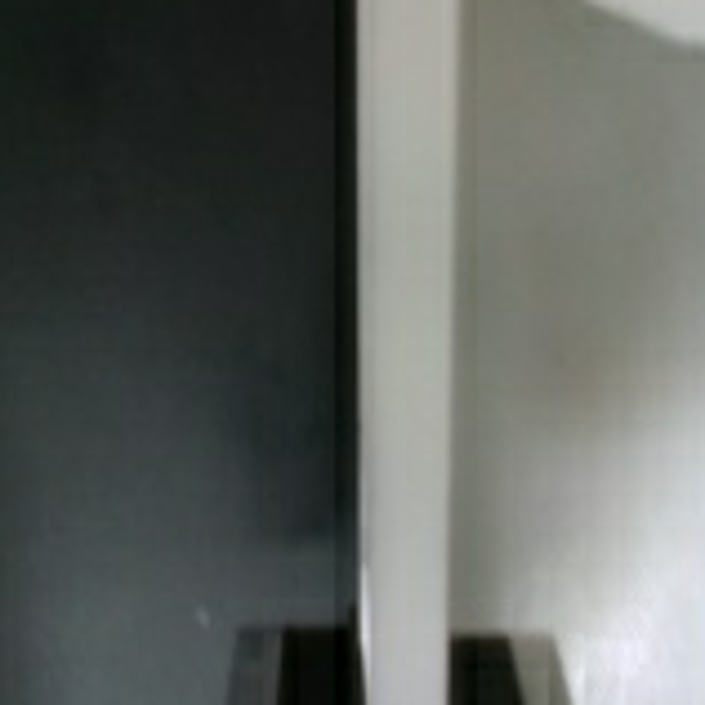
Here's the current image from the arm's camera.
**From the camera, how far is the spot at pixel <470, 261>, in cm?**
10.5 centimetres

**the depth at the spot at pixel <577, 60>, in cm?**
10.0 centimetres

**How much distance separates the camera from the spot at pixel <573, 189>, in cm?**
10.4 centimetres

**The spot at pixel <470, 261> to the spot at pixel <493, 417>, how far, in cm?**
1.5 centimetres

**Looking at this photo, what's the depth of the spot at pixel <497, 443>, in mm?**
110 millimetres

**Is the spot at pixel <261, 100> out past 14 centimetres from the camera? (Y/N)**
N

